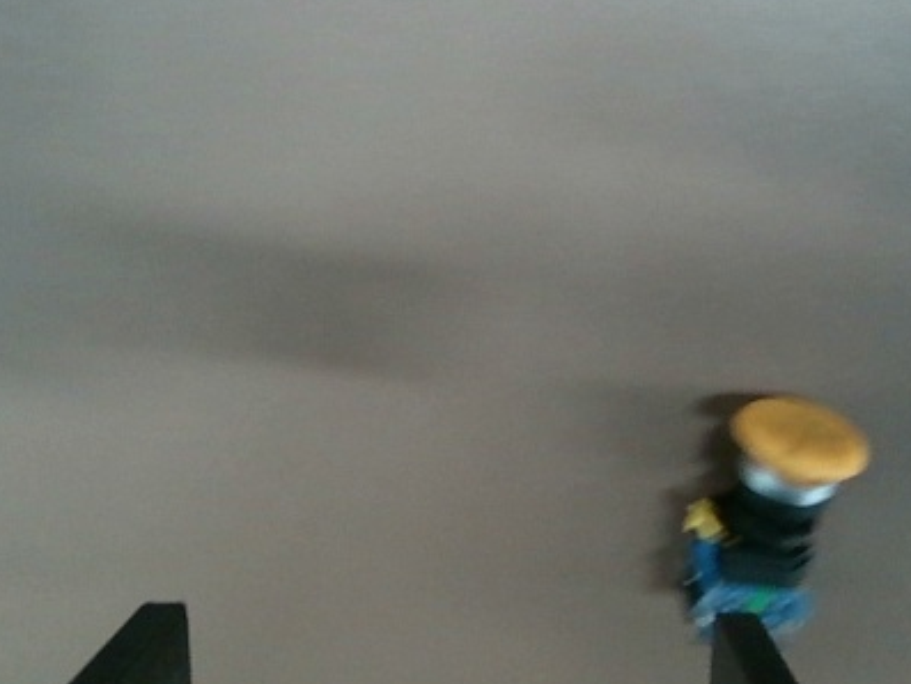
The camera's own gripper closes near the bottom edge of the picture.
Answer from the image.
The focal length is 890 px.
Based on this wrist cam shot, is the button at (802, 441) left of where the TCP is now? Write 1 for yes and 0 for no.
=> 0
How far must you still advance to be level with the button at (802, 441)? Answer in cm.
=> ~10.2cm
